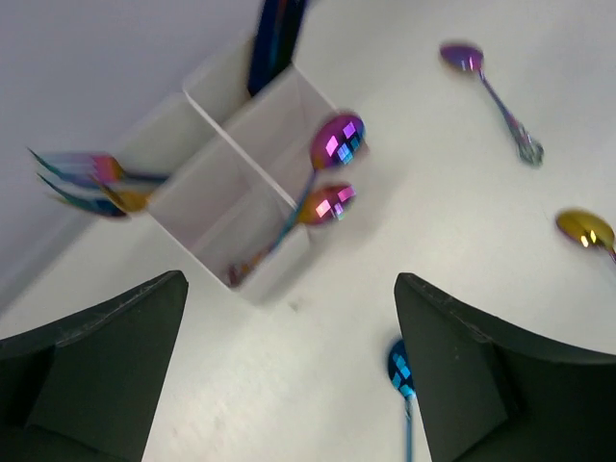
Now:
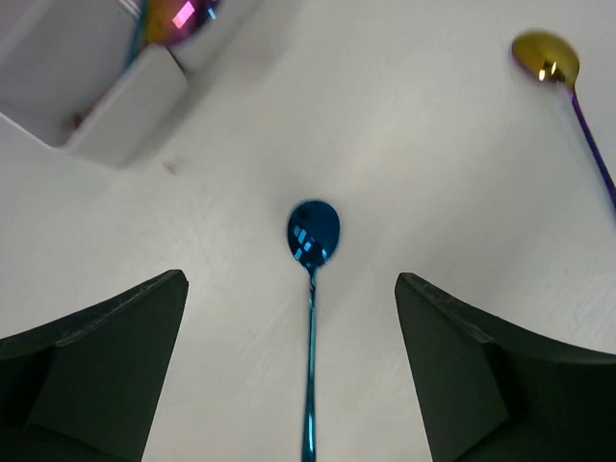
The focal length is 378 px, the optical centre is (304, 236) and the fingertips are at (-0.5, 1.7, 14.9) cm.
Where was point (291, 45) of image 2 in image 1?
[385, 221]
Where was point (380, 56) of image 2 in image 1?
[452, 226]
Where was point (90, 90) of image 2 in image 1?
[248, 249]
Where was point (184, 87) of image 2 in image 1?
[307, 250]
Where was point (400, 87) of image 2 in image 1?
[469, 248]
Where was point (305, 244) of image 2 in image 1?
[402, 370]
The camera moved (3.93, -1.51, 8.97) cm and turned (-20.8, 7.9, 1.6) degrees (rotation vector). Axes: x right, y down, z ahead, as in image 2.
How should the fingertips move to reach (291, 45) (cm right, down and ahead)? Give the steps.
Same point in image 1: (385, 221)
Lens distortion: small
Without the rotation = (385, 221) rotated by (20.8, -7.9, -1.6) degrees = (333, 75)
Parallax in x = 333 - 291 = 42 px
Pixels from centre = 333 - 304 = 29 px
Depth = (focal length * move right - pixels from centre * move ahead) / parallax = (378 * 3.93 - 29 * 8.97) / 42 = (1485.54 - 260.13) / 42 = 1225.41 / 42 = 29.2 cm
Right of the camera ~ -1.0 cm
Down from the camera ~ -14.9 cm
Offset = (right, down, depth) - fingertips = (-1.0, -14.9, 29.2) - (-0.5, 1.7, 14.9) = (-0.5, -16.6, 14.3) cm
Between the fingers? no
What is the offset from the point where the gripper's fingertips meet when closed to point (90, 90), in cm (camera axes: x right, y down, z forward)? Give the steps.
Same point in image 1: (248, 249)
Lens distortion: small
Without the rotation = (248, 249) rotated by (20.8, -7.9, -1.6) degrees = (186, 108)
Parallax in x = 186 - 90 = 96 px
Pixels from centre = 186 - 304 = -118 px
Depth = (focal length * move right - pixels from centre * move ahead) / parallax = (378 * 3.93 - (-118) * 8.97) / 96 = (1485.54 - (-1058.46)) / 96 = 2544 / 96 = 26.5 cm
Right of the camera ~ -15.1 cm
Down from the camera ~ -10.4 cm
Offset = (right, down, depth) - fingertips = (-15.1, -10.4, 26.5) - (-0.5, 1.7, 14.9) = (-14.6, -12.1, 11.6) cm
Between the fingers? no
